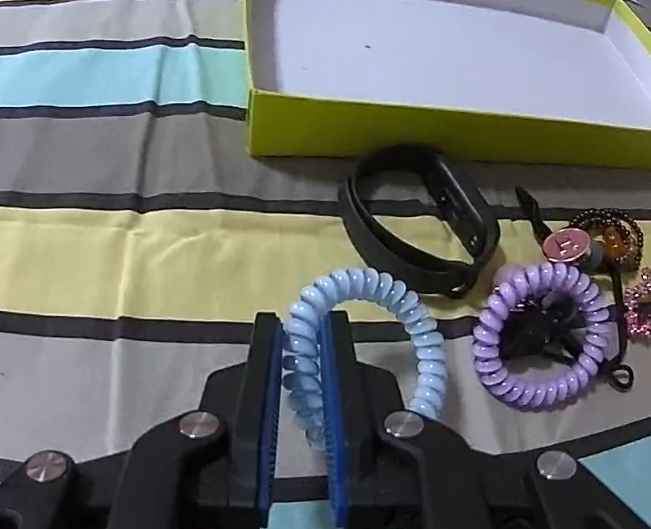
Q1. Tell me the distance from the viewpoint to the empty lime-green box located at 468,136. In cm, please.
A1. 20.2

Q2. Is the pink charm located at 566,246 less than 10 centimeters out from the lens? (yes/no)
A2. No.

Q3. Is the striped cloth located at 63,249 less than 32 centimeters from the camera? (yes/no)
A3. Yes.

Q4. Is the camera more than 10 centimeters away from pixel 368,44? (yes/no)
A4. Yes.

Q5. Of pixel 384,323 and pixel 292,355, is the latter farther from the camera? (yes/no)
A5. No.

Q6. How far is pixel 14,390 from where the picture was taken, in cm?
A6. 13.7

